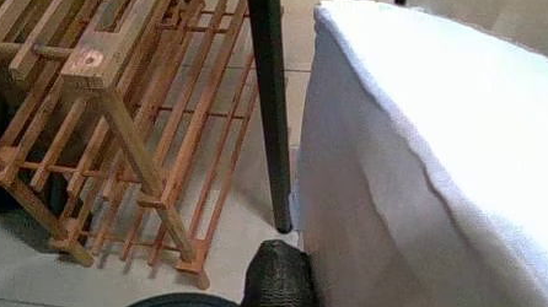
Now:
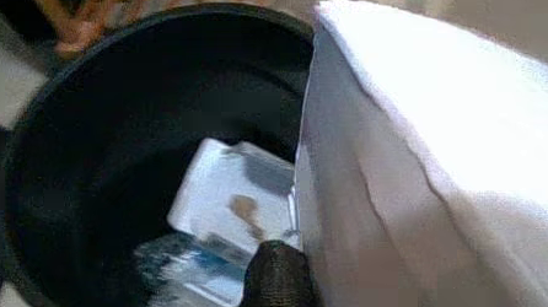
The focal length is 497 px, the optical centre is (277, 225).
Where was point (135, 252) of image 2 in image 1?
out of view
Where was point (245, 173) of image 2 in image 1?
out of view
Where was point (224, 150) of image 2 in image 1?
out of view
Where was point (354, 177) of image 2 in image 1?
on the gripper
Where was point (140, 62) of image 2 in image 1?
out of view
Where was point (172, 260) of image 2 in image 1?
out of view
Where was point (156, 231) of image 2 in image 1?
out of view
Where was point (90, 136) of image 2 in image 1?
out of view
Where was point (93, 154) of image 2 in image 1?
out of view
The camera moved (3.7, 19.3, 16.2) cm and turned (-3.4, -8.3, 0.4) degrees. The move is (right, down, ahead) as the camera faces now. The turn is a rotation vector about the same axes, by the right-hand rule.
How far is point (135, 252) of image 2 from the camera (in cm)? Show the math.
In image 1: out of view, so can't triangulate
Depth by eye ≈ 42.8 cm
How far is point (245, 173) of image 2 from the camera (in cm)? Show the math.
In image 1: out of view, so can't triangulate
Depth by eye ≈ 43.9 cm
